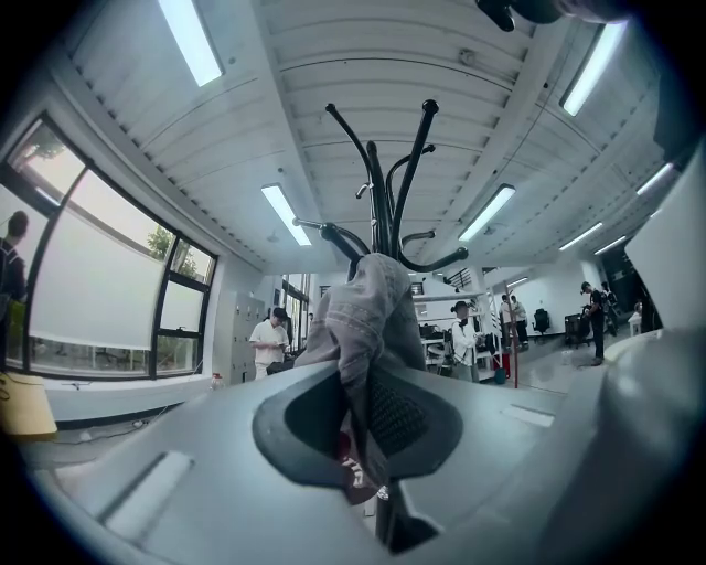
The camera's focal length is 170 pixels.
pixel of the stand: (382,187)
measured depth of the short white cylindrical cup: Can't see any short white cylindrical cup.
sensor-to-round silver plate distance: No round silver plate in view.
